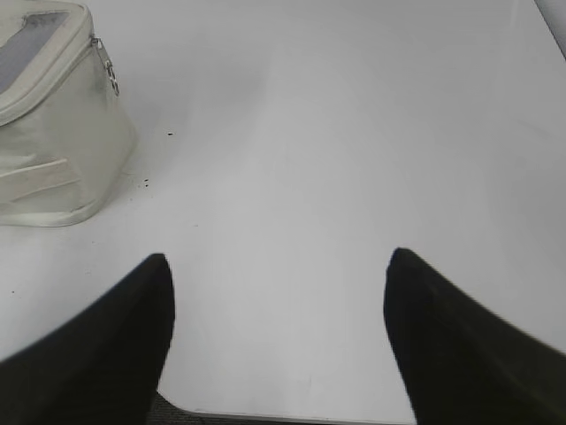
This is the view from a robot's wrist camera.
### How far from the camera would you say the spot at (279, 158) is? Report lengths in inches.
17 in

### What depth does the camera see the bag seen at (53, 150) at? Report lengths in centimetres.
32 cm

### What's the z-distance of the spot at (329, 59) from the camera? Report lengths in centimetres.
52 cm

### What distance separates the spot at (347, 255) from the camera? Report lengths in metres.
0.36 m

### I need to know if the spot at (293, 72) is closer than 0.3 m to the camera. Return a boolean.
False

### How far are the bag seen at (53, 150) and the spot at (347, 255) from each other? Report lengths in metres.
0.24 m

